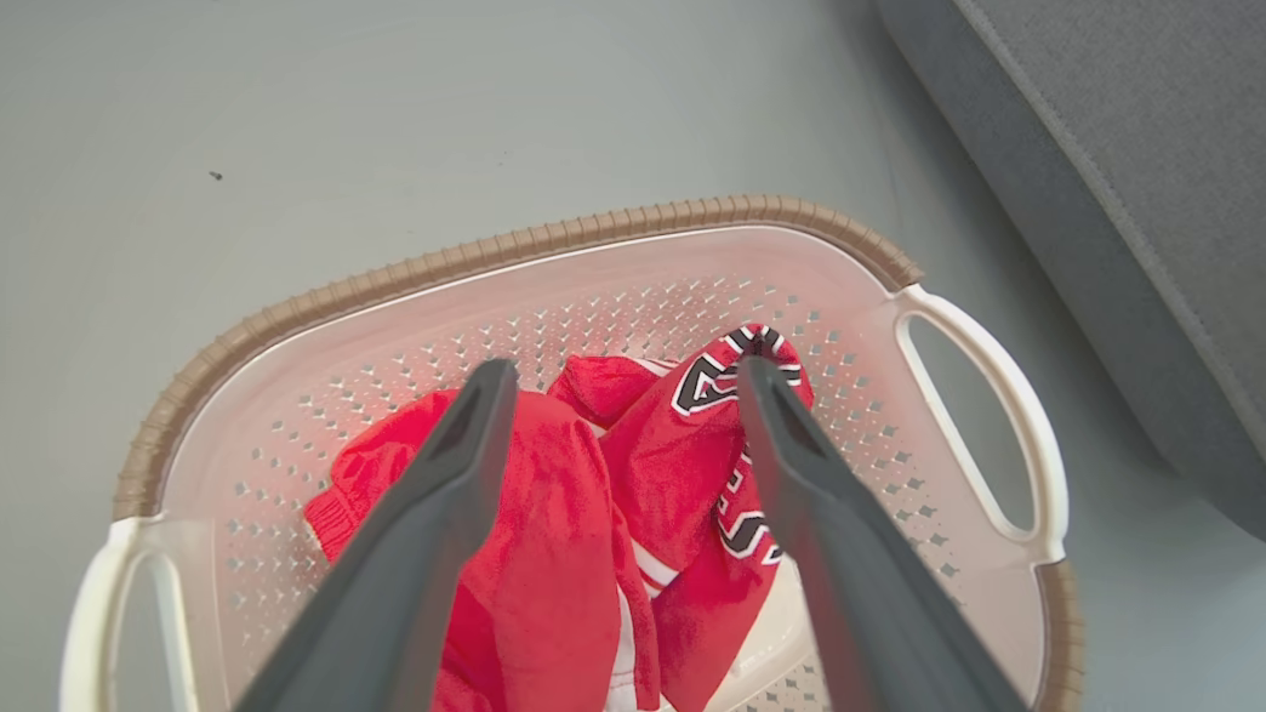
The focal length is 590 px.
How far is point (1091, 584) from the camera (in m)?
0.379
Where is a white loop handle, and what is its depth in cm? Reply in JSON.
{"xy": [922, 306], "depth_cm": 23.4}
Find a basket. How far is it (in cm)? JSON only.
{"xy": [631, 282], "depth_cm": 26.5}
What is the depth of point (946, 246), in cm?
46.0
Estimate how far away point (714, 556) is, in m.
0.247
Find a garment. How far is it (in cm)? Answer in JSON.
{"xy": [615, 581], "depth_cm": 22.0}
